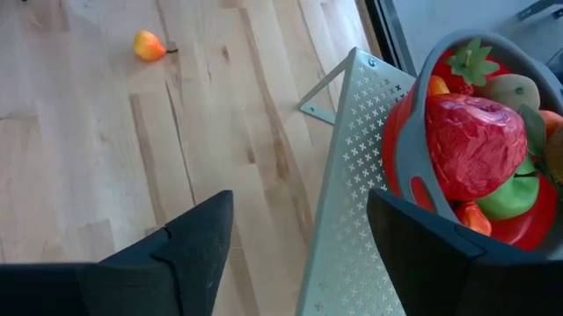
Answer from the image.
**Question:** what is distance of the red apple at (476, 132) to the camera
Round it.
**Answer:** 18 centimeters.

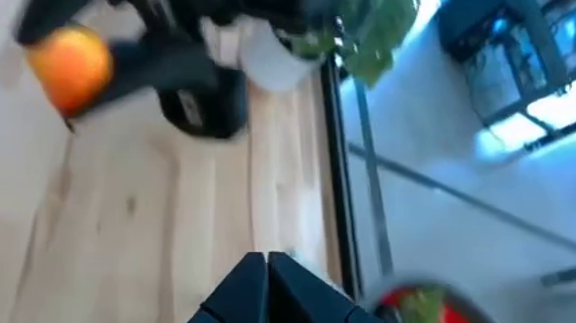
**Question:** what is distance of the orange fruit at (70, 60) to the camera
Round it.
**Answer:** 17 centimeters.

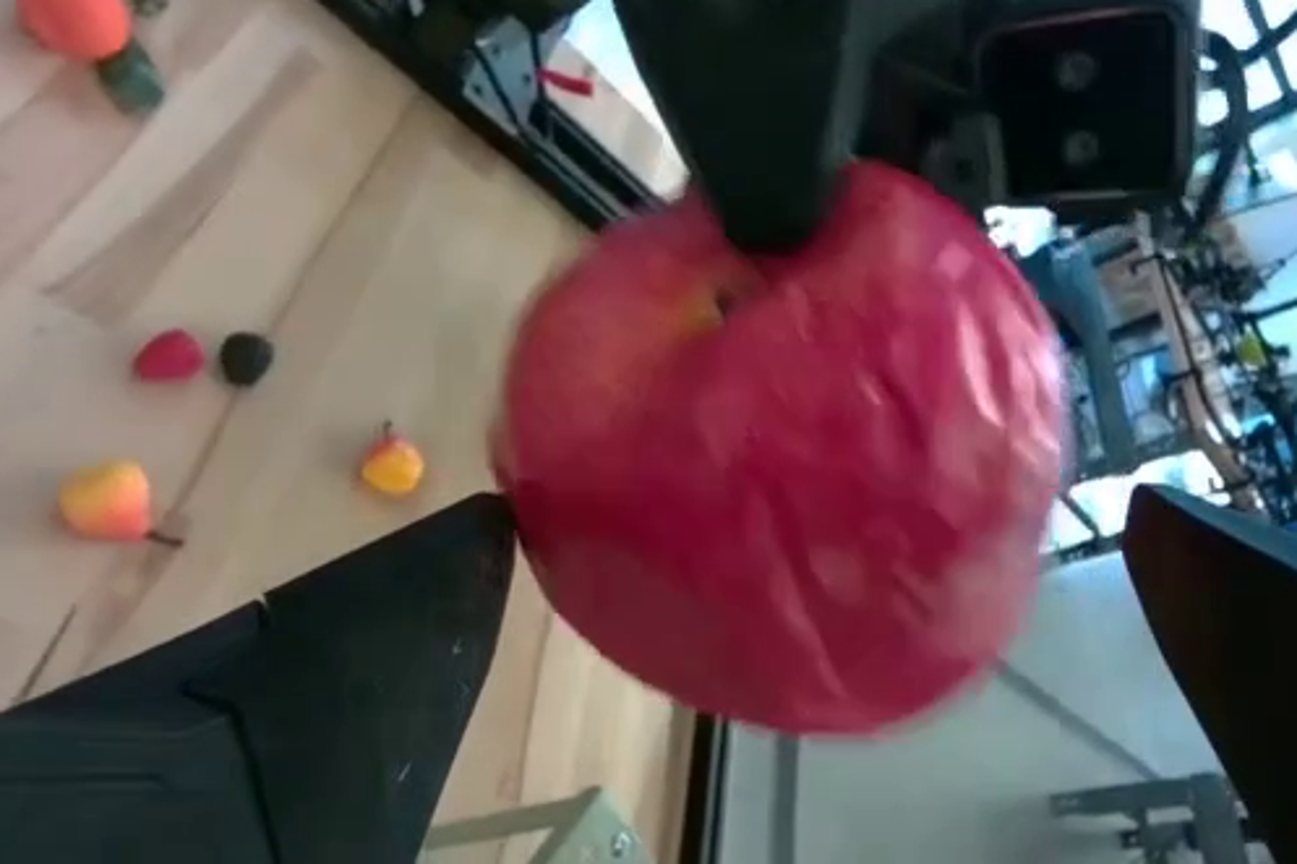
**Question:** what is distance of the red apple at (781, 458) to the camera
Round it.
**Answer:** 9 centimeters.

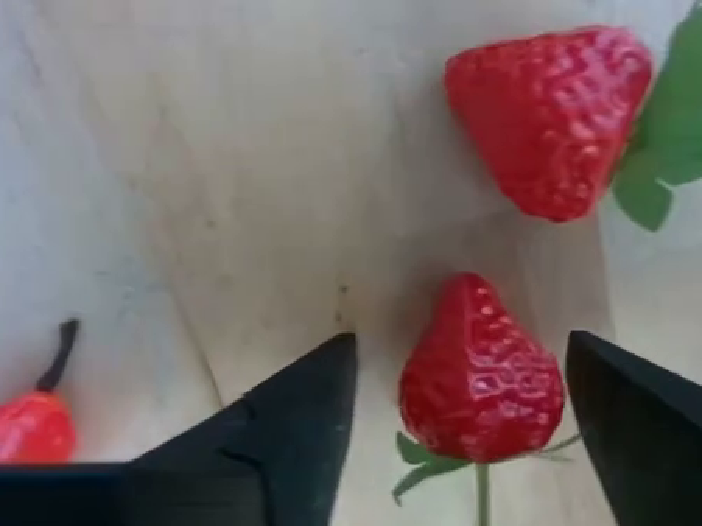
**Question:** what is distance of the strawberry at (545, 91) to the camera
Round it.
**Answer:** 8 centimeters.

